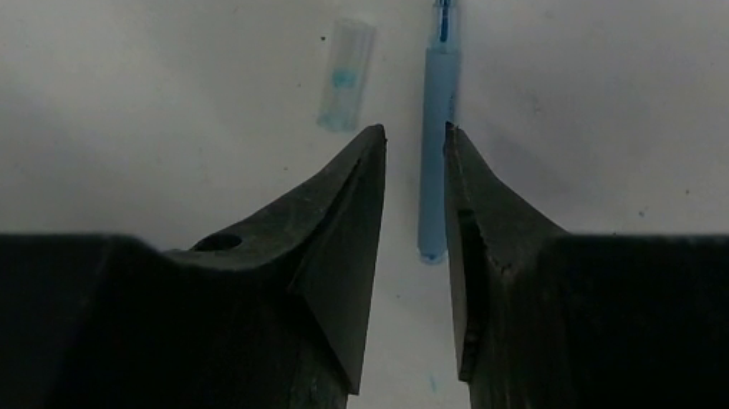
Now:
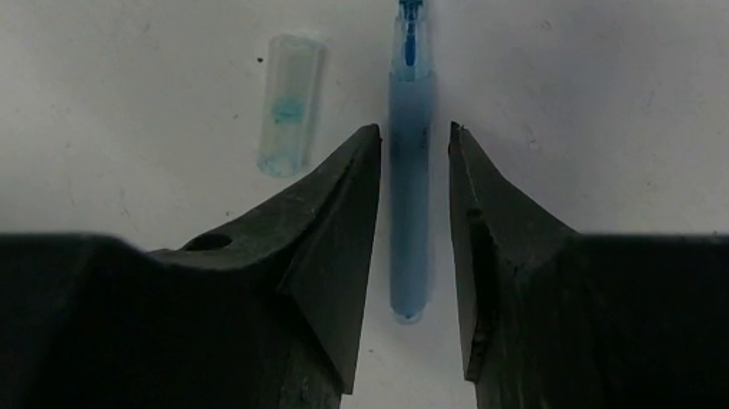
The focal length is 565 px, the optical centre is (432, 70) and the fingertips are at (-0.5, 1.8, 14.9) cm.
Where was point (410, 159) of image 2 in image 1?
[439, 119]
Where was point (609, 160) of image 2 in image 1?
[601, 129]
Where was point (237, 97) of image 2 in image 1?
[303, 68]
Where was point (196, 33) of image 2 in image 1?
[274, 16]
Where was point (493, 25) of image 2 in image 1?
[508, 12]
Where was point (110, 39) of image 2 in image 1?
[206, 20]
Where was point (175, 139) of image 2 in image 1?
[250, 102]
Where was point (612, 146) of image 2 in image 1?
[603, 117]
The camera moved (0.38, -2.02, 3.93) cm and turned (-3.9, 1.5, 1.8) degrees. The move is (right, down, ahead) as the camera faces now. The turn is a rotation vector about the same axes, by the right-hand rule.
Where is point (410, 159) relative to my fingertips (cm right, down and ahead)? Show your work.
In image 1: (439, 119)
Lens distortion: small
With the camera's turn undone = (439, 119) rotated by (3.9, -1.5, -1.8) degrees = (425, 80)
Parallax in y = 80 - 159 = -79 px
Pixels from centre = 80 - 70 = 10 px
Depth = (focal length × move down - pixels from centre × move ahead) / parallax = (565 × (-2.02) - 10 × 3.93) / (-79) = (-1141.3 - 39.3) / (-79) = -1180.6 / (-79) = 14.9 cm
Right of the camera = (x - centre x) × depth / focal length = (410 - 432) × 14.9 / 565 = -0.6 cm
Down from the camera = (y - centre y) × depth / focal length = (159 - 70) × 14.9 / 565 = 2.3 cm
From the fingertips = (right, down, depth) - fingertips = (-0.6, 2.3, 14.9) - (-0.5, 1.8, 14.9) = (-0.1, 0.5, 0.0) cm
If I closed now, would that point be between the fingertips? yes
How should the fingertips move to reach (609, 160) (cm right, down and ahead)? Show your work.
In image 1: (601, 129)
Lens distortion: small
With the camera's turn undone = (601, 129) rotated by (3.9, -1.5, -1.8) degrees = (585, 85)
Parallax in y = 85 - 160 = -75 px
Pixels from centre = 85 - 70 = 15 px
Depth = (focal length × move down - pixels from centre × move ahead) / parallax = (565 × (-2.02) - 15 × 3.93) / (-75) = (-1141.3 - 58.95) / (-75) = -1200.25 / (-75) = 16.0 cm
Right of the camera = (x - centre x) × depth / focal length = (609 - 432) × 16.0 / 565 = 5.0 cm
Down from the camera = (y - centre y) × depth / focal length = (160 - 70) × 16.0 / 565 = 2.5 cm
From the fingertips = (right, down, depth) - fingertips = (5.0, 2.5, 16.0) - (-0.5, 1.8, 14.9) = (5.5, 0.7, 1.1) cm
If I closed now, would that point be between the fingertips? no
